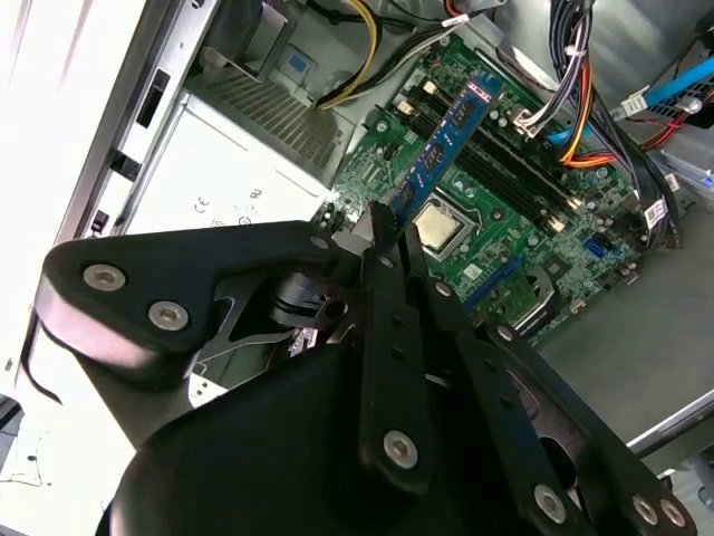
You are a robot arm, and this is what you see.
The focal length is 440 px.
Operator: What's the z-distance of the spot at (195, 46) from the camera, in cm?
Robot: Looks like 18.0 cm.
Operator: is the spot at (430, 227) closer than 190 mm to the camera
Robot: no
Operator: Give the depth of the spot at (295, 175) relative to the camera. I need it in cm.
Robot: 21.1 cm, roughly.
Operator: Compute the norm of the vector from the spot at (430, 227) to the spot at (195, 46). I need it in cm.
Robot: About 23.2 cm.
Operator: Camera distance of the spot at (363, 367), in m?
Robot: It's 0.079 m away.
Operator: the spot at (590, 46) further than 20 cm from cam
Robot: yes
